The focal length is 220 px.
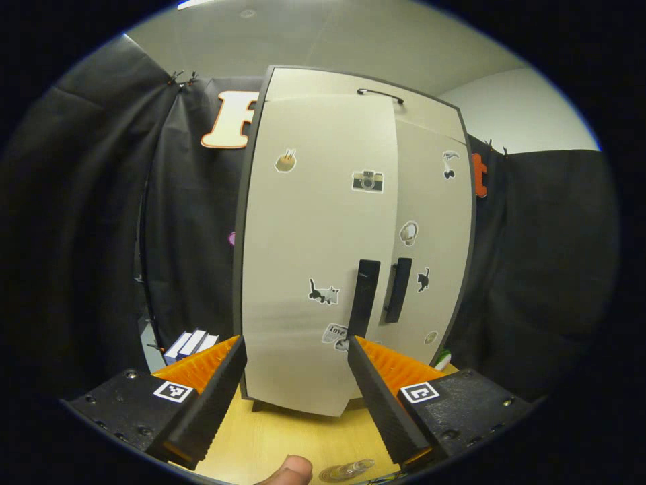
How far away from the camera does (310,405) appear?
0.348 meters

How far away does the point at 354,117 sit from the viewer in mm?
282

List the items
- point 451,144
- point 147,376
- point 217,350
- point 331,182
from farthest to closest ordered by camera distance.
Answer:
point 451,144 > point 331,182 > point 217,350 > point 147,376

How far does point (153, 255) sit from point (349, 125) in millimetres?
732

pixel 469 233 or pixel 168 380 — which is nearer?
pixel 168 380

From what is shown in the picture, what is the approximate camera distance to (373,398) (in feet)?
0.260

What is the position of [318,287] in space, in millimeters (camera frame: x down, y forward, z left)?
(79, 329, 6)

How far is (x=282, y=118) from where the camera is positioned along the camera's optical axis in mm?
322

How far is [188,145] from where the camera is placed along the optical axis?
602 mm

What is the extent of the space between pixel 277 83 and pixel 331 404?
79.6 cm

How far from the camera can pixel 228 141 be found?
24.17 inches

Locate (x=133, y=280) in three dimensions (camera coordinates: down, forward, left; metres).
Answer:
(0.145, 0.502, 0.630)

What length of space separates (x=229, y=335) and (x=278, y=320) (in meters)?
0.523

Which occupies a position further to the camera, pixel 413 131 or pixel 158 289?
pixel 158 289

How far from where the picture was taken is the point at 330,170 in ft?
1.010

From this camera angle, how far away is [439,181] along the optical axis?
1.231 feet

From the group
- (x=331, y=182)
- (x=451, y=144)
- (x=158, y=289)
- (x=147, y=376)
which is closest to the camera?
(x=147, y=376)

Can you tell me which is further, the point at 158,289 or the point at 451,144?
the point at 158,289

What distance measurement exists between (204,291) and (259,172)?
1.862ft

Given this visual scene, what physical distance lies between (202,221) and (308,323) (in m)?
0.549

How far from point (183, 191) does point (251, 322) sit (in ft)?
1.890

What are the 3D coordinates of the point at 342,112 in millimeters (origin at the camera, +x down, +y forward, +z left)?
(-238, 287, -39)

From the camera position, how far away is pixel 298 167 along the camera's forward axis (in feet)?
1.051
